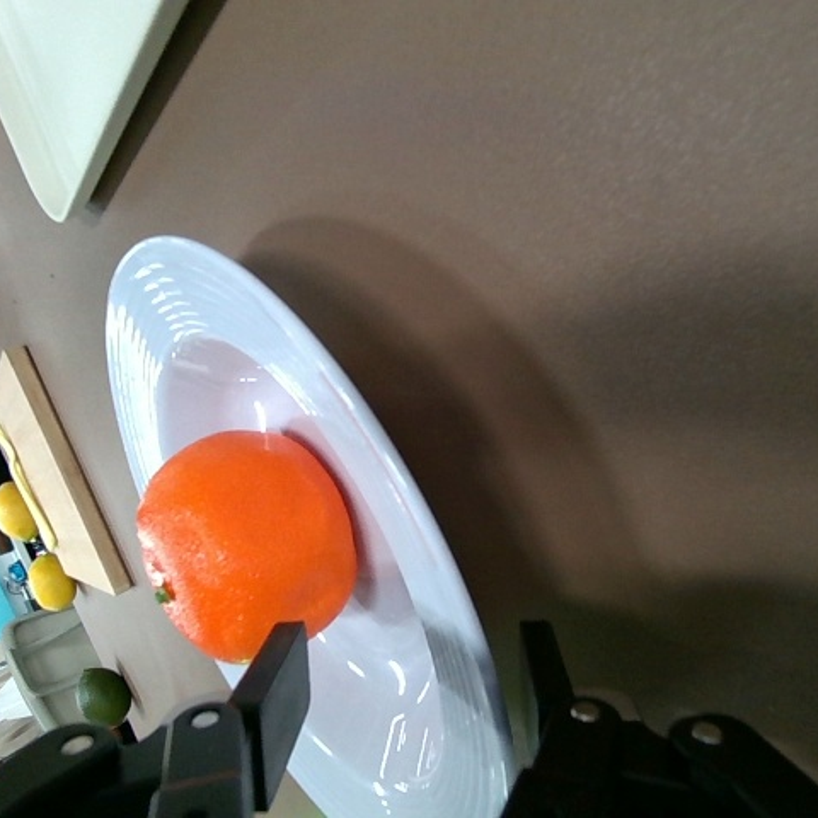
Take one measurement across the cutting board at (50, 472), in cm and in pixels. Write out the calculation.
Real size ≈ 23.4 cm
Opposite edges: (0, 361), (103, 588)
Size in pixels = sqrt((103 - 0)^2 + (588 - 361)^2) = 249 px
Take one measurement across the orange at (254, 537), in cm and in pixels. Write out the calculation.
Real size ≈ 6.3 cm
Opposite edges: (151, 578), (345, 503)
Size in pixels = sqrt((345 - 151)^2 + (578 - 503)^2) = 208 px
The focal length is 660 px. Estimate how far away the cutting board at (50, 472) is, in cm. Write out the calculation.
Depth = focal length * real size / size in pixels = 660 * 23.4 / 249 = 62.0 cm
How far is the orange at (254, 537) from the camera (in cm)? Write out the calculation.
Depth = focal length * real size / size in pixels = 660 * 6.3 / 208 = 20.0 cm
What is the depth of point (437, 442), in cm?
17.8
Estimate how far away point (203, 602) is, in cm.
18.8
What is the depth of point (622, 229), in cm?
11.7
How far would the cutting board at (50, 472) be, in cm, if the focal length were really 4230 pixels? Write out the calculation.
Depth = focal length * real size / size in pixels = 4230 * 23.4 / 249 = 397.5 cm
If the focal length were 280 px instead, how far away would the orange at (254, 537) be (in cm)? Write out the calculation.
Depth = focal length * real size / size in pixels = 280 * 6.3 / 208 = 8.5 cm
